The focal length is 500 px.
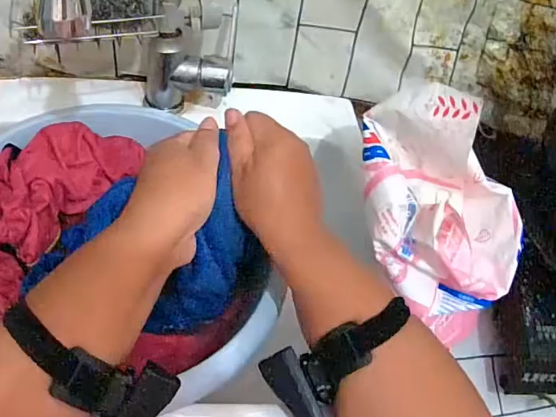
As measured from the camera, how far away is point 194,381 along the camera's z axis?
14.75 inches

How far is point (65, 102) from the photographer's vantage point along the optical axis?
54.5 centimetres

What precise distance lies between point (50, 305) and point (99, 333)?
0.117ft

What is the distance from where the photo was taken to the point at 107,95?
56.2 centimetres

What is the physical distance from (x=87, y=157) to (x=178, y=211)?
0.20 m

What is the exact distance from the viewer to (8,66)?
55.9cm

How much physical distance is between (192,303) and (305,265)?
106 mm

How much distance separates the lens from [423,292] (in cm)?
45.9

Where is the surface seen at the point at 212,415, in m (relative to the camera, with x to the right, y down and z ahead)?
(-0.045, 0.163, 0.362)

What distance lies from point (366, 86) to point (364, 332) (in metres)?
0.38

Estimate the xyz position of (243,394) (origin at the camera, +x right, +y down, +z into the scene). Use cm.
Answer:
(-2.4, 15.3, 38.8)

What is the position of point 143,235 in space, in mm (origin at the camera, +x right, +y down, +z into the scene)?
(-87, 18, 312)

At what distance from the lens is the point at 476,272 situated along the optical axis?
499 mm

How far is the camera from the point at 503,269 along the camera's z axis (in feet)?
1.57

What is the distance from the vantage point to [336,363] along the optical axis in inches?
13.77

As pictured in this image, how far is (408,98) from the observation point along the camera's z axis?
45.6 cm

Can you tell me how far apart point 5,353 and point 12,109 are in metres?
0.37
